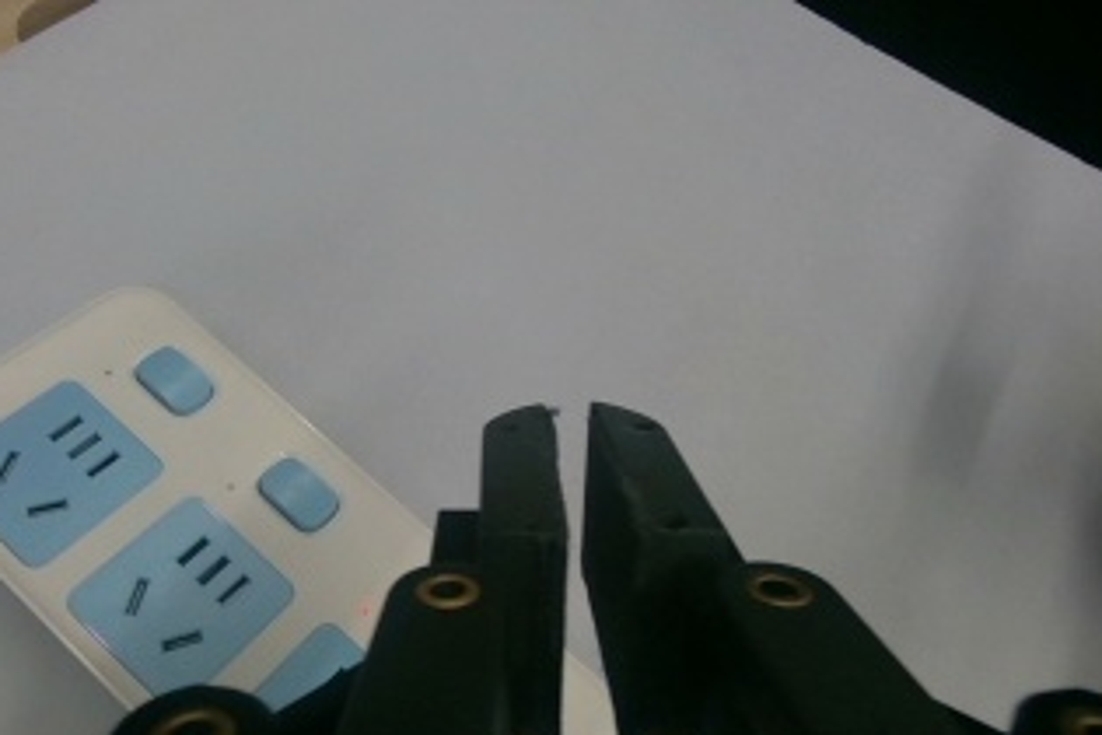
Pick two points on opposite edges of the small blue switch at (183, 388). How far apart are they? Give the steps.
Real size ≈ 1.8 cm
Endpoints: (152, 356), (201, 406)
Size in the image = √((201 − 152)² + (406 − 356)²) = 70 px
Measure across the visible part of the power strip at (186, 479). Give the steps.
Real size ≈ 7.0 cm
Endpoints: (52, 630), (269, 387)
Size in the image = √((269 − 52)² + (630 − 387)²) = 326 px
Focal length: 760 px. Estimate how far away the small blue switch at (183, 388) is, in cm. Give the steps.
Depth = focal length × real size / size in the image = 760 × 1.8 / 70 = 19.5 cm
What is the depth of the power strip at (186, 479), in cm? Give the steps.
Depth = focal length × real size / size in the image = 760 × 7.0 / 326 = 16.3 cm
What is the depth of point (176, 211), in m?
0.24
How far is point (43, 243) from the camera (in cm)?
22.6
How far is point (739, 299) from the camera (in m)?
0.28
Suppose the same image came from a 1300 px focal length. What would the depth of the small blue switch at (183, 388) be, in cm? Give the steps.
Depth = focal length × real size / size in the image = 1300 × 1.8 / 70 = 33.4 cm
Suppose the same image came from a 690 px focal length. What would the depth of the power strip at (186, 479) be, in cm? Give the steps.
Depth = focal length × real size / size in the image = 690 × 7.0 / 326 = 14.8 cm
